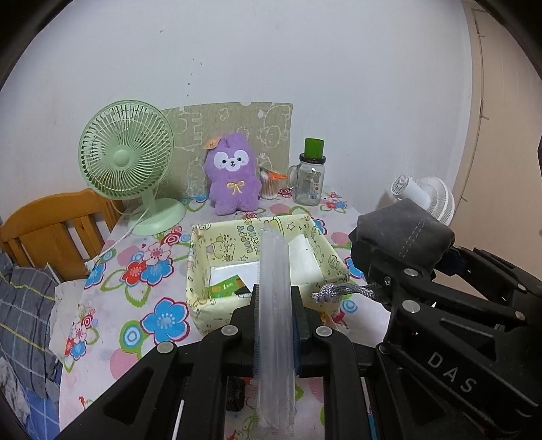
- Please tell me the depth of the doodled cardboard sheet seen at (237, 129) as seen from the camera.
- 53.7cm
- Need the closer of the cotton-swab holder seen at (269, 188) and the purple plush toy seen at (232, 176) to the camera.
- the purple plush toy
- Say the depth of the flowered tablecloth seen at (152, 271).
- 35.8cm
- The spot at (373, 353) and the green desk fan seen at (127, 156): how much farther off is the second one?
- 23.5cm
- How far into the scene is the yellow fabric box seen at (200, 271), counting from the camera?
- 27.3cm
